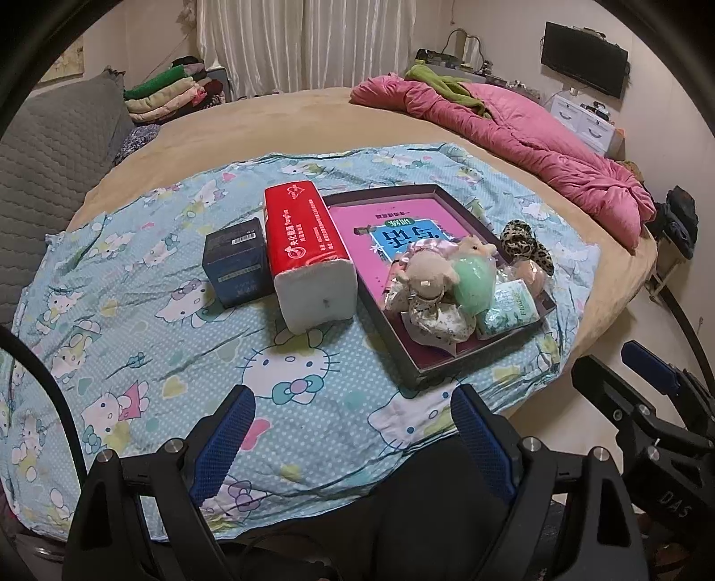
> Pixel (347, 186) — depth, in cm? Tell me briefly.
Roughly 49.3 cm.
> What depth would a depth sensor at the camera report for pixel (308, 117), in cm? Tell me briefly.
Its depth is about 82.5 cm.
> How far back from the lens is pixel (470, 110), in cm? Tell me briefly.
77.6 cm or so.
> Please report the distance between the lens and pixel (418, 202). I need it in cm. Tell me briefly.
The depth is 45.0 cm.
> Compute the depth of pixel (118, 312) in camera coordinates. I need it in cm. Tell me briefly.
It's about 29.1 cm away.
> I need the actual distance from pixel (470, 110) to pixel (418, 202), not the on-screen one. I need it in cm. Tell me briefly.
My estimate is 74.7 cm.
